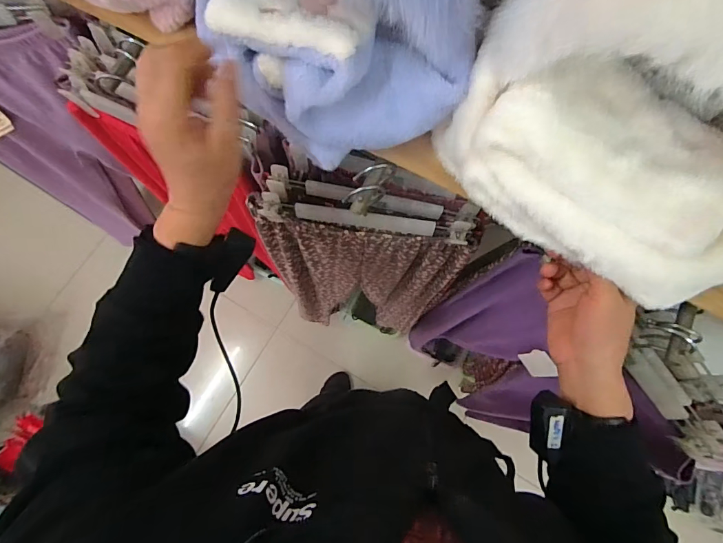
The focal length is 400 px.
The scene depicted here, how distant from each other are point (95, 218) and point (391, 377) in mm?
1143

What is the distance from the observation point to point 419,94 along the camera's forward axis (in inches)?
16.00

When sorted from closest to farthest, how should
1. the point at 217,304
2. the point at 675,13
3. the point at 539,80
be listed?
the point at 675,13 < the point at 539,80 < the point at 217,304

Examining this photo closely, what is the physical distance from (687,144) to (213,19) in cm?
44.1

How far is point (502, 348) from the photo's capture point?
1158 mm

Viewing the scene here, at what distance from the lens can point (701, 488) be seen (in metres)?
1.452

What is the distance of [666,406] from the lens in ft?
1.656

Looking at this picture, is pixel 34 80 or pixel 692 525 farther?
pixel 692 525

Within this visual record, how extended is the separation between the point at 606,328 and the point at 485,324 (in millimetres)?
798

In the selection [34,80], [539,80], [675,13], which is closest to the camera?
[675,13]

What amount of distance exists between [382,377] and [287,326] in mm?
421

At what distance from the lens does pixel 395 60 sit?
411 mm

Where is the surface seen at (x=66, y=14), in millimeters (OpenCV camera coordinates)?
(-464, -405, 637)

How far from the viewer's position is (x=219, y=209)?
1.272ft

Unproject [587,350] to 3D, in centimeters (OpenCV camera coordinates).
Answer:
(22.5, 7.8, 40.3)

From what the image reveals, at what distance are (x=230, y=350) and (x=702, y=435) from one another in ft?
4.521

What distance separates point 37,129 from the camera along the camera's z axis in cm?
87.6

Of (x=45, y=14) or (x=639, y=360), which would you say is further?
(x=45, y=14)

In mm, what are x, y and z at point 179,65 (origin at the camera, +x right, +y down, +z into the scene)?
(-148, -168, 330)

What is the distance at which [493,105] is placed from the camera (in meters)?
0.375

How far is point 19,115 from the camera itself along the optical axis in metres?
0.825

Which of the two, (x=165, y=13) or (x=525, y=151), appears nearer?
(x=525, y=151)

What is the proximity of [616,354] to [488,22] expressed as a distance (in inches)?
13.15
